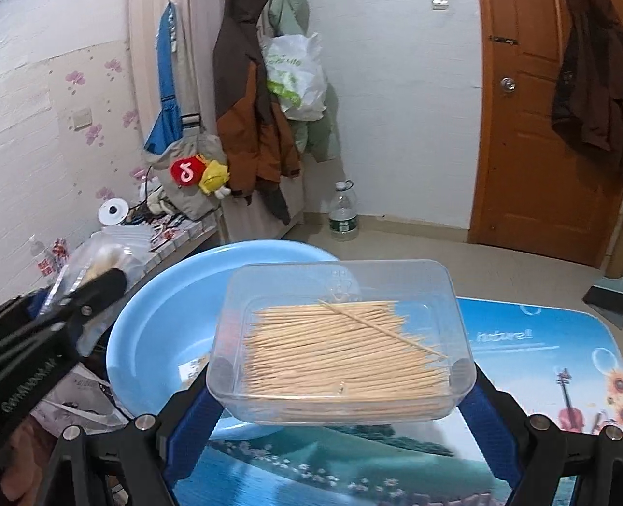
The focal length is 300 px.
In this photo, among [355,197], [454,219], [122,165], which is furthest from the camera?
[355,197]

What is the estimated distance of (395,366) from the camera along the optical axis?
3.97 inches

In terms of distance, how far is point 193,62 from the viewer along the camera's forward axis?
844 mm

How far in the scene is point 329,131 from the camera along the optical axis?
4.330 ft

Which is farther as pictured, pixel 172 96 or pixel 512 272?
pixel 512 272

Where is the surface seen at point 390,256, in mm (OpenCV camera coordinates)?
(405, 14, 1485)

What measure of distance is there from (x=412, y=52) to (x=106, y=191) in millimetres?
1524

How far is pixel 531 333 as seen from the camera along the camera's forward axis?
29.5 centimetres

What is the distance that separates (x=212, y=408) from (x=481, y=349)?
313mm

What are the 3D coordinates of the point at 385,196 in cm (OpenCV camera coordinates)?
(41.0, -32.4, 161.3)

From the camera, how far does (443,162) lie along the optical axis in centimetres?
137.1

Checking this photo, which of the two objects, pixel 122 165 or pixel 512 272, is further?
pixel 512 272

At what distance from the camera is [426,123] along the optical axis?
1.30 m

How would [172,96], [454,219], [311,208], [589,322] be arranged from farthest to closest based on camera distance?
[311,208]
[454,219]
[172,96]
[589,322]

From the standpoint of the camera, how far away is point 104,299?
13.3cm

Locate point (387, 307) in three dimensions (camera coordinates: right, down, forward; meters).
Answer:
(0.031, 0.022, 0.118)

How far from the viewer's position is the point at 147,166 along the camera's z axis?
3.963 ft

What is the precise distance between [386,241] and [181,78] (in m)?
1.29

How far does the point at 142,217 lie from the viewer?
3.416ft

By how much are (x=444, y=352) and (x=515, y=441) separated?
0.05 meters

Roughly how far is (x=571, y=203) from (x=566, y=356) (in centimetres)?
139.6

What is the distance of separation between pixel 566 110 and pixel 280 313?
4.871 ft

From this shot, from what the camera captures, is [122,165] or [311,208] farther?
[311,208]
